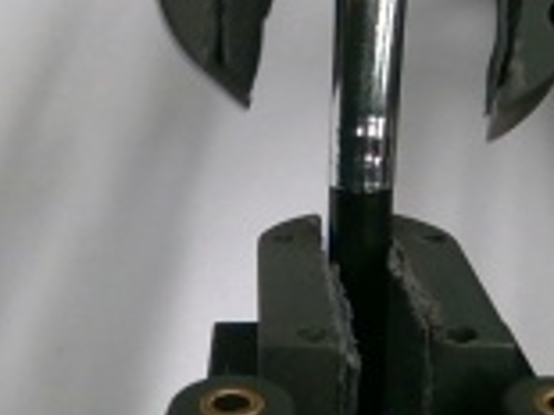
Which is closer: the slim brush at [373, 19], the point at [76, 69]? The slim brush at [373, 19], by the look of it.
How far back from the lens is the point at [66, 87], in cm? Maybe 26.0 cm.
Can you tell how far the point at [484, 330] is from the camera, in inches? The camera is 3.2 in from the point at [484, 330].
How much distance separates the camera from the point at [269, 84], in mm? Roughly 275 mm.
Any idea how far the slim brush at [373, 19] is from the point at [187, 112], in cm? ~17.6 cm
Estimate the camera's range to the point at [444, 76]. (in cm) The camera is 28.8 cm from the point at [444, 76].
